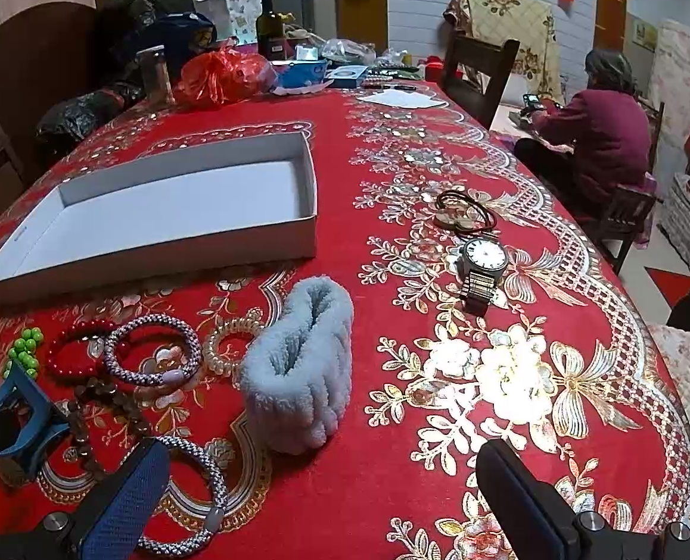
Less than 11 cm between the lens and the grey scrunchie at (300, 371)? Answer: No
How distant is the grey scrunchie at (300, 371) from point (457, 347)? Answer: Around 10.9 cm
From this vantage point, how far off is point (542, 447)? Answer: Around 15.6 cm
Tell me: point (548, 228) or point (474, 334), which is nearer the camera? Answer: Point (474, 334)
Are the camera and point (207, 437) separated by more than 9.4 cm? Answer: Yes
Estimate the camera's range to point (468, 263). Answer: Around 25.3 cm
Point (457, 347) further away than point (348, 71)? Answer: No
